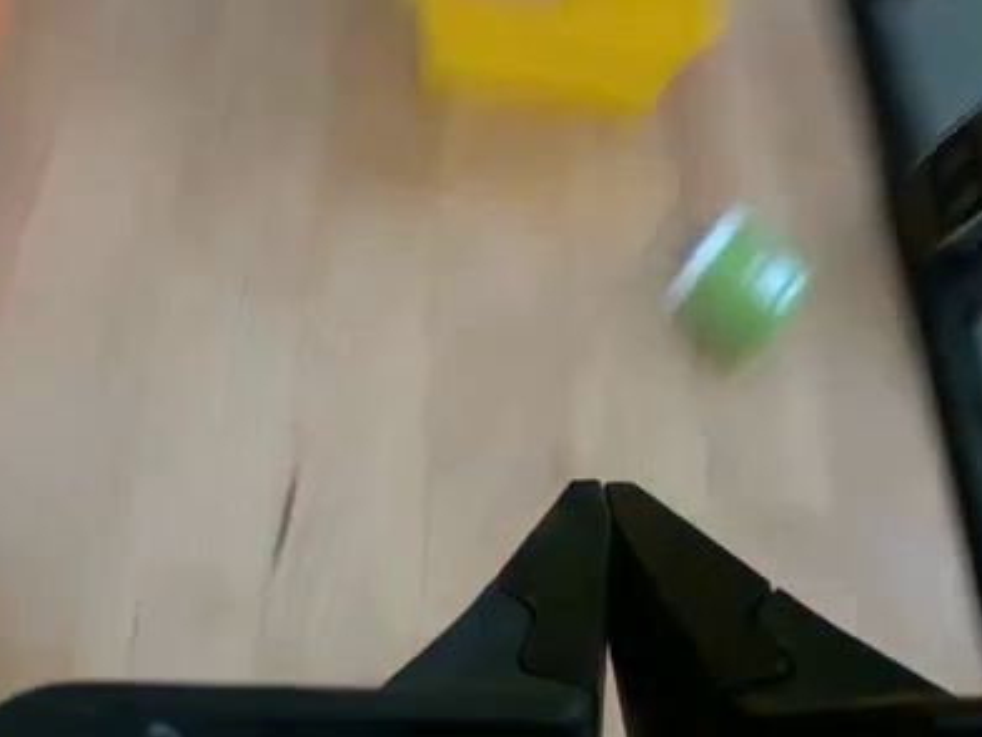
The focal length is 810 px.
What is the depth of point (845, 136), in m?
0.36
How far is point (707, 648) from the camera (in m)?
0.06
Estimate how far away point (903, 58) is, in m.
0.39
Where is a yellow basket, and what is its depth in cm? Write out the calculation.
Location: (587, 48)
Opposite edges: (419, 12), (722, 12)
Apparent size = 722 − 419 = 303 px
Real size ≈ 11.1 cm
Distance from the camera = focal length × real size ÷ apparent size = 810 × 11.1 ÷ 303 = 29.7 cm
